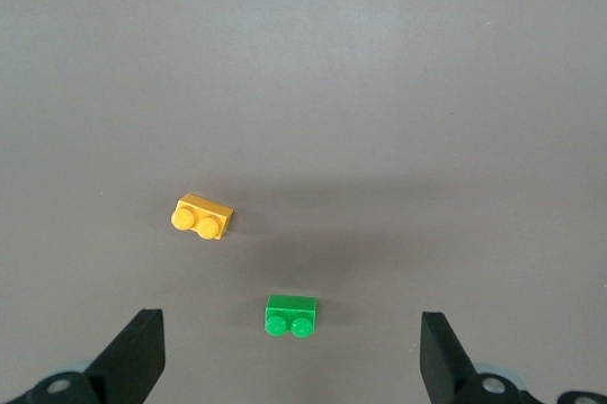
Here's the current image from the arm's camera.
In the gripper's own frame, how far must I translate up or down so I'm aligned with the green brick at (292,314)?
Down 16.7 cm
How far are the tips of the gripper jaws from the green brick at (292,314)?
Around 40.3 cm
